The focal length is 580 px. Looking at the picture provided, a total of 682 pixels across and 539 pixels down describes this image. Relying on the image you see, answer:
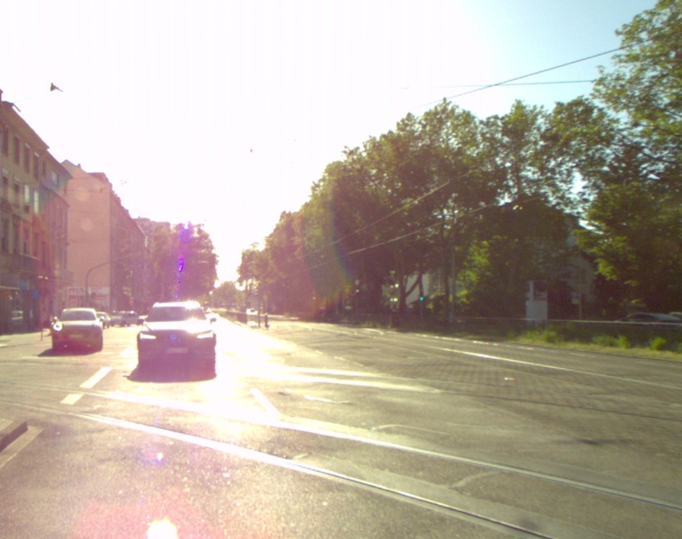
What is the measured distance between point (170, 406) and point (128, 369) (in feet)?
19.2

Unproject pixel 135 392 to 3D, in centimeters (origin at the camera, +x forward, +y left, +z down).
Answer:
(1033, 388, 233)

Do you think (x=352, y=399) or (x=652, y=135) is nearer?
(x=352, y=399)

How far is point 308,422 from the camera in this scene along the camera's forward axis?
847cm

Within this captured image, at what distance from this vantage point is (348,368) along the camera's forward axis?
1606 cm

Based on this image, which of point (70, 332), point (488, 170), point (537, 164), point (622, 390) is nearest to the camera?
point (622, 390)

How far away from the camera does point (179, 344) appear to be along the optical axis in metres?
13.5

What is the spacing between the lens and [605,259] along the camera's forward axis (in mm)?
67800

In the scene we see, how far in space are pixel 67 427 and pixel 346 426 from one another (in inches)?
153

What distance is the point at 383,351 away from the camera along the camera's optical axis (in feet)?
73.3

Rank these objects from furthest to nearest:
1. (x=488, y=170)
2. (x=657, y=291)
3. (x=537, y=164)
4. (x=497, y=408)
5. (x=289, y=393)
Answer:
(x=657, y=291) → (x=488, y=170) → (x=537, y=164) → (x=289, y=393) → (x=497, y=408)

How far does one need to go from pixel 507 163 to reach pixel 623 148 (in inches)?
547

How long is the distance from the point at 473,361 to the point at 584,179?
26.1 metres

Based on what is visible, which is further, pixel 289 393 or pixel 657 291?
pixel 657 291

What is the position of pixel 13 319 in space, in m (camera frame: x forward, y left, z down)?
(33.44, 21.04, 3.10)

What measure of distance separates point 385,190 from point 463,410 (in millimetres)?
44602

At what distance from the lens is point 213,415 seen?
28.8 ft

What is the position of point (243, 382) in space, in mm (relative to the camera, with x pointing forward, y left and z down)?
(12670, 2211, 2510)

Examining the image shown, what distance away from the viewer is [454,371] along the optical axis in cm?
1569

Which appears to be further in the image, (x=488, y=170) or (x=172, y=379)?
(x=488, y=170)

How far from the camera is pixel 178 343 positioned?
1269 centimetres

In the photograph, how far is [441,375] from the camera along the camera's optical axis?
14505 mm

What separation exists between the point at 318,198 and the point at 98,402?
56.5 meters
